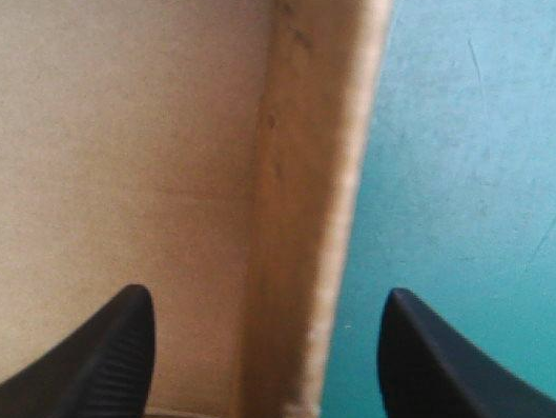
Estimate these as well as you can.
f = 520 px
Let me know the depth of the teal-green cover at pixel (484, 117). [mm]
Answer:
approximately 159 millimetres
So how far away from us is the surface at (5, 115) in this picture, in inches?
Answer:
approximately 6.0 inches
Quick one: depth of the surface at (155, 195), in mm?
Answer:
approximately 163 millimetres
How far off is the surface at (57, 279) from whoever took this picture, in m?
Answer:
approximately 0.171 metres
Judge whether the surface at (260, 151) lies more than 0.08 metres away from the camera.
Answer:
yes
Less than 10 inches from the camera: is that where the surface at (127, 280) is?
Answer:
yes
